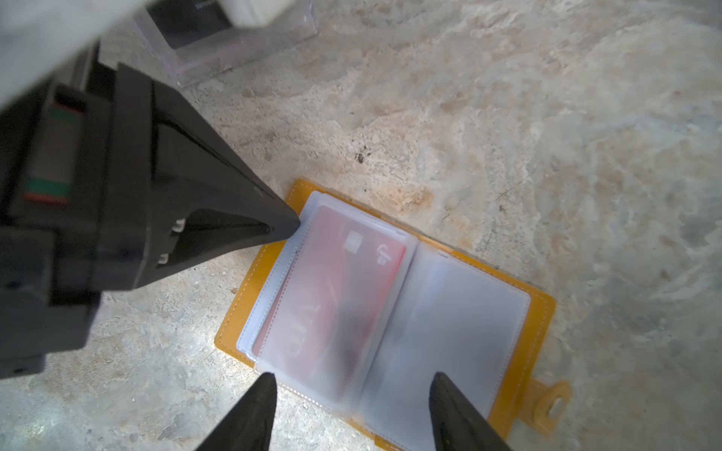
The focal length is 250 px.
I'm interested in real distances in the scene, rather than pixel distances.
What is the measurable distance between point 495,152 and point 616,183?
6.8cm

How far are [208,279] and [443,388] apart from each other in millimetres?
141

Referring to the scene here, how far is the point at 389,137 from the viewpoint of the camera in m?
0.16

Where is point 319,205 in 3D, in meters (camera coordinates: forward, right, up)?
(0.148, -0.017, 0.020)

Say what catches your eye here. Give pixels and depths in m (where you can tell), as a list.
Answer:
- clear plastic box (234, 50)
- mustard-yellow card holder (541, 312): 0.137 m
- red credit card (344, 281): 0.140 m

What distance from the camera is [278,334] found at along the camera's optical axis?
13.8 centimetres

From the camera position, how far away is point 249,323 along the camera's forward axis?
14.2 centimetres

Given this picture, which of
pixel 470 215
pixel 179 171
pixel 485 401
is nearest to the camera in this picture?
pixel 179 171

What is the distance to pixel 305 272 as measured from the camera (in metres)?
0.14

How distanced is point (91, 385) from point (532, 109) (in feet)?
1.02

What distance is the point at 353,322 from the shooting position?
136 millimetres

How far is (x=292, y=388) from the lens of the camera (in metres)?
0.13

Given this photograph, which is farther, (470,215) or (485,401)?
(470,215)

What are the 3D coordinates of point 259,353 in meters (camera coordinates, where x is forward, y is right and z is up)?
(0.138, -0.048, -0.056)

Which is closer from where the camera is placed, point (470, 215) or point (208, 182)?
point (208, 182)

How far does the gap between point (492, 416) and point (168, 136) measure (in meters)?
0.18

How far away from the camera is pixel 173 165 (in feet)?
0.24

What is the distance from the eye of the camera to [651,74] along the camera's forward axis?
0.15 metres
